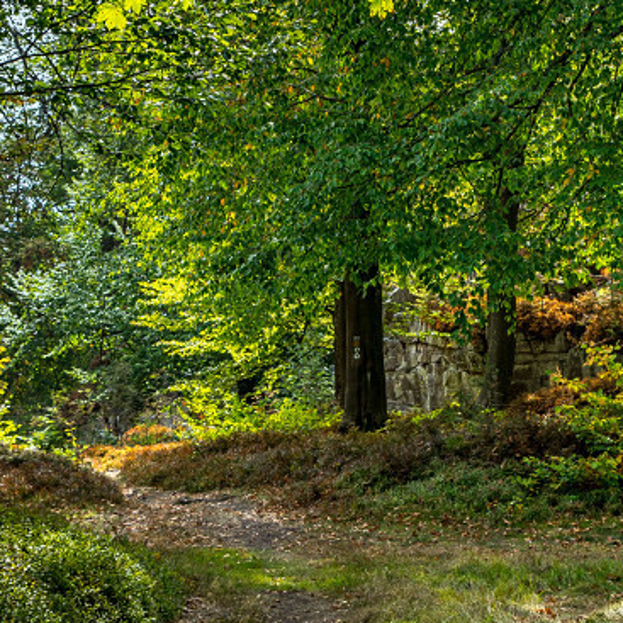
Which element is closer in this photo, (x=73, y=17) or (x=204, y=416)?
(x=73, y=17)

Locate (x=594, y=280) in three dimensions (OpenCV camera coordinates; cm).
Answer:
(614, -73, 2163)

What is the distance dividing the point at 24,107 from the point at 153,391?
25.0 metres

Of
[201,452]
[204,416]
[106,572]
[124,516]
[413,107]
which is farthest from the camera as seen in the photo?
[204,416]

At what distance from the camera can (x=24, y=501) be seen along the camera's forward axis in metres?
12.3

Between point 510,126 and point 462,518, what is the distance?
5773 mm

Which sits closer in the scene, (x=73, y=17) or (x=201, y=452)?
(x=73, y=17)

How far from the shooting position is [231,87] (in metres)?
12.1

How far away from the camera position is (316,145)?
12.3 metres

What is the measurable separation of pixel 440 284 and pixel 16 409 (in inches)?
971

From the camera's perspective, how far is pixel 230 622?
901cm

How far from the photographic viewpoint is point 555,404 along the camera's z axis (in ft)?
52.0

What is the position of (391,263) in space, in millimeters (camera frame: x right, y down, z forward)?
(967, -612, 12029)

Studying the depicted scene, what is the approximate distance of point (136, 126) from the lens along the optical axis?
418 inches

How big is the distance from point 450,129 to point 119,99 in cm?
338

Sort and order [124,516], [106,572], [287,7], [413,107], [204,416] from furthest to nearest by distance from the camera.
[204,416], [124,516], [287,7], [413,107], [106,572]

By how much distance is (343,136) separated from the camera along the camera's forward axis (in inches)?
461

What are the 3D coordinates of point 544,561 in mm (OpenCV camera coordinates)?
(2199, 2338, 9777)

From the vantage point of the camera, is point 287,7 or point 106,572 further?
point 287,7

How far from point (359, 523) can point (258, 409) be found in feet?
39.5

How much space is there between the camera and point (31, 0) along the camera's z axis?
27.7ft

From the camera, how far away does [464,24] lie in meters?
10.7

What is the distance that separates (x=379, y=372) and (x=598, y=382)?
380 centimetres
